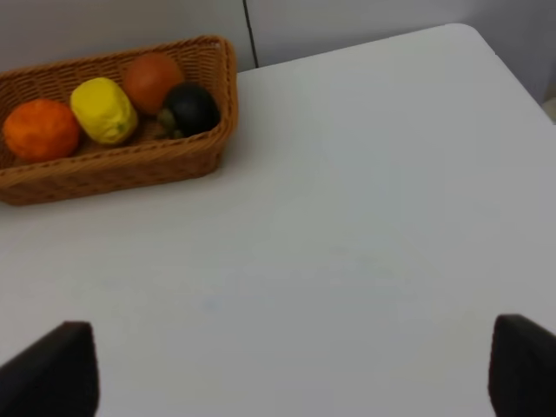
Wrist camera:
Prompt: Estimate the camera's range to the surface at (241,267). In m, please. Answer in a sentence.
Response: Along the camera's viewing axis, the surface at (241,267) is 0.459 m out.

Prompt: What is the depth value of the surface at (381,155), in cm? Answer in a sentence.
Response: In this image, the depth of the surface at (381,155) is roughly 52.1 cm.

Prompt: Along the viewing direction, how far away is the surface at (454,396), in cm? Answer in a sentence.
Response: The distance between the lens and the surface at (454,396) is 35.9 cm.

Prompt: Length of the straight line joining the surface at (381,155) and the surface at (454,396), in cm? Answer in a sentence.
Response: distance from the surface at (381,155) to the surface at (454,396) is roughly 24.4 cm

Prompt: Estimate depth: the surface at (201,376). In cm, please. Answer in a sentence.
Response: The surface at (201,376) sits 39.7 cm from the camera.

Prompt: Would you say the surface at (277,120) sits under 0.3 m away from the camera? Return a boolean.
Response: false

